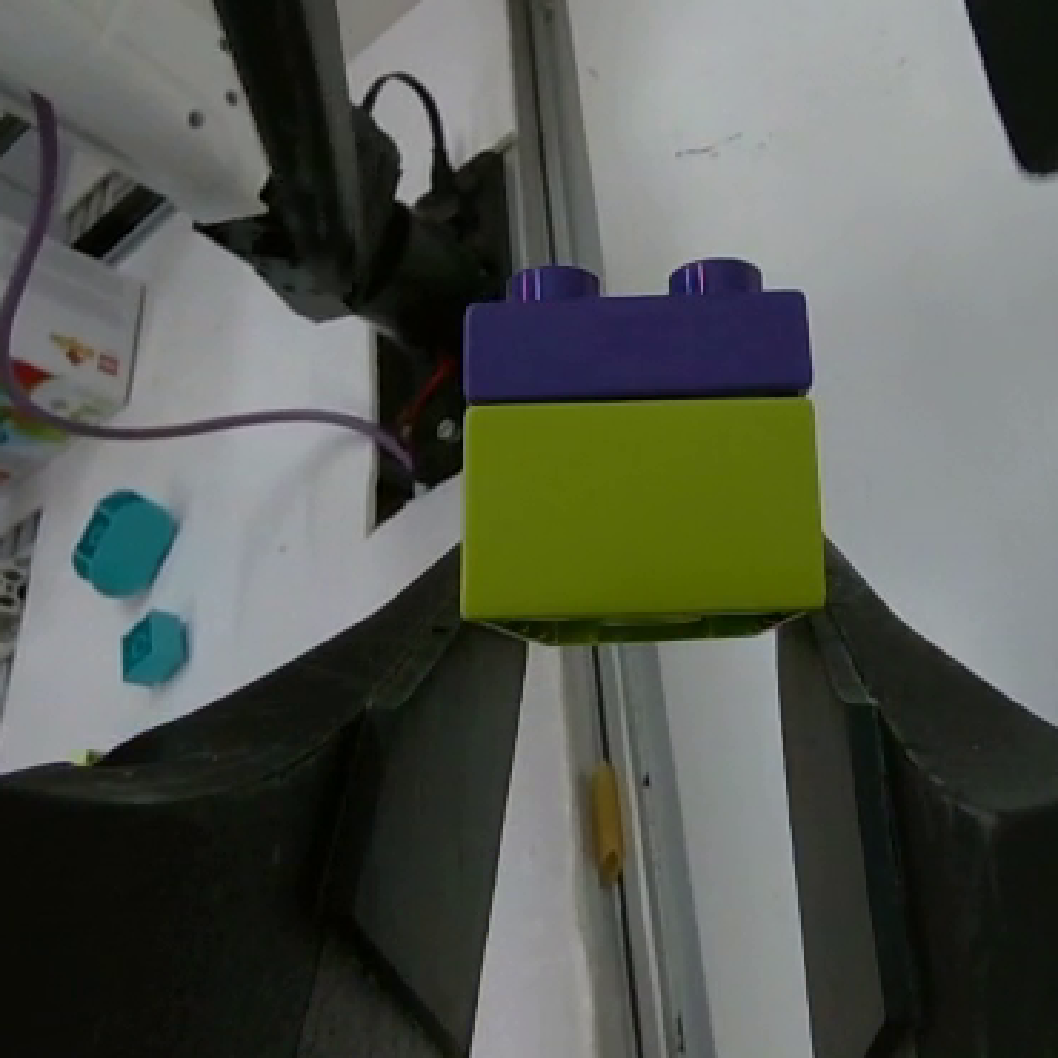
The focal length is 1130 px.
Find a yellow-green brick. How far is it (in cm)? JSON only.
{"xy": [619, 518], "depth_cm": 9.9}
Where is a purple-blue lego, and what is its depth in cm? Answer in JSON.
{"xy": [561, 341], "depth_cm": 10.2}
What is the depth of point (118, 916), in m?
0.049
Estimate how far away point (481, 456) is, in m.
0.100
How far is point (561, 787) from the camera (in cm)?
43.7
